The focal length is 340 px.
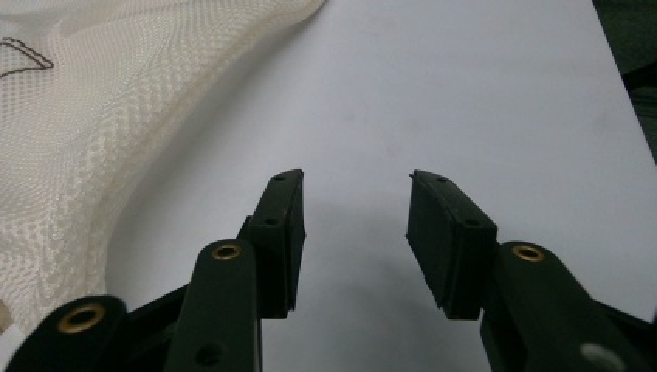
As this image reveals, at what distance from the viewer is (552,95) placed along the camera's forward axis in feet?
0.546

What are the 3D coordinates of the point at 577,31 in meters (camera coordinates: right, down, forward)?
(0.146, -0.090, 0.195)

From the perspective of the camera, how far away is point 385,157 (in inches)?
6.04

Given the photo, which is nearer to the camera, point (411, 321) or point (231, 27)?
point (411, 321)

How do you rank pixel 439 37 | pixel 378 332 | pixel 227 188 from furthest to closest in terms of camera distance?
1. pixel 439 37
2. pixel 227 188
3. pixel 378 332

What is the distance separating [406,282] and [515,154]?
0.078 meters

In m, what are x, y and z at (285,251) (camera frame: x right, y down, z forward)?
(-0.009, 0.014, 0.074)

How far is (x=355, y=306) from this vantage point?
0.117m

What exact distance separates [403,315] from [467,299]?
4.2 cm

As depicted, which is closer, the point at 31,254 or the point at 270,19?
the point at 31,254

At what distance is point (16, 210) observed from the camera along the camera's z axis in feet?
0.470

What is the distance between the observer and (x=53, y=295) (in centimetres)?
10.4

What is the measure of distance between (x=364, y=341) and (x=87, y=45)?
255 mm

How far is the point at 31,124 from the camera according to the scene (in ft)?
0.642

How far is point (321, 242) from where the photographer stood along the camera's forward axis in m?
0.132

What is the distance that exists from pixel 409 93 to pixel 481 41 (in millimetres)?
65

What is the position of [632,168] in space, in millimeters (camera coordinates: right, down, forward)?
(125, -7, 137)

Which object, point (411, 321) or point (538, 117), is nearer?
point (411, 321)

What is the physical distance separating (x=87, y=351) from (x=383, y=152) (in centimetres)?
12.8

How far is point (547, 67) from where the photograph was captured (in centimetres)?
17.9

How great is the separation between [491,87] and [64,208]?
0.192 meters

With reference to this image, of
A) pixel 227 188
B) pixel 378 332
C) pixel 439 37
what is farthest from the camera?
pixel 439 37

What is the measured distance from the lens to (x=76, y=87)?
0.209 m
